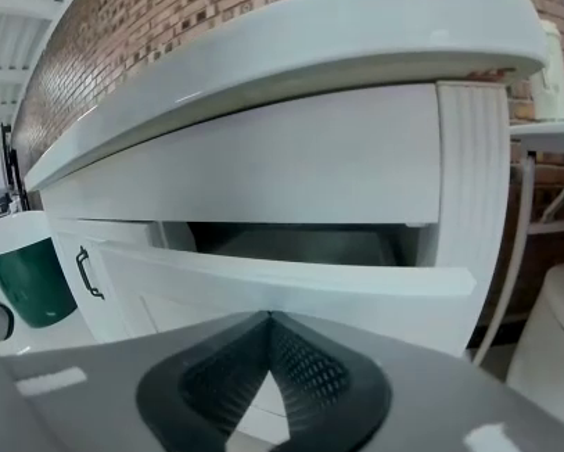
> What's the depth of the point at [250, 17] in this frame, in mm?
Maybe 87 mm.
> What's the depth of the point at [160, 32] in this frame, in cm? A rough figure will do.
It's 59 cm away.
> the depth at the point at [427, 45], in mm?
Estimated at 67 mm.
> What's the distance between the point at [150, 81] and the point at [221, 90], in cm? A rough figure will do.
Somewhere around 7 cm.
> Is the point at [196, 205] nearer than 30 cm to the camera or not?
Yep.
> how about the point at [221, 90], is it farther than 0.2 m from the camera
Nope.
